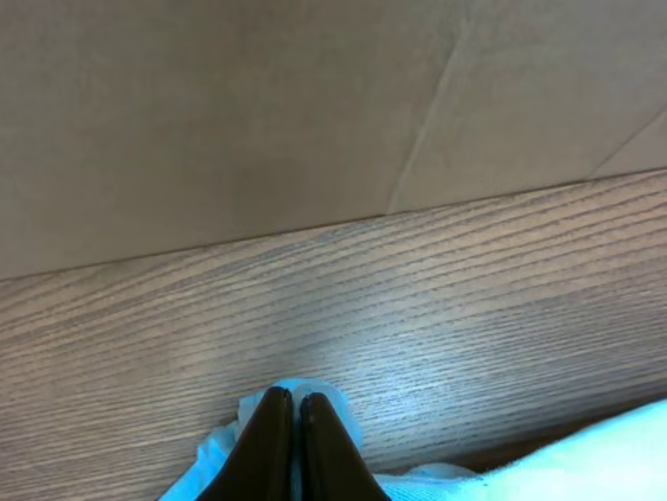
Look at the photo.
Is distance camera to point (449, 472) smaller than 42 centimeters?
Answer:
yes
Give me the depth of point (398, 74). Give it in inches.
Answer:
7 inches
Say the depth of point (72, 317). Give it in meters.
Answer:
0.29 meters
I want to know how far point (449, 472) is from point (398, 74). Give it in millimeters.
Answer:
216 millimeters
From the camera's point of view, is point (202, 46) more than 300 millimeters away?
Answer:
no
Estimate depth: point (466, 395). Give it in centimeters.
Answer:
28 centimeters
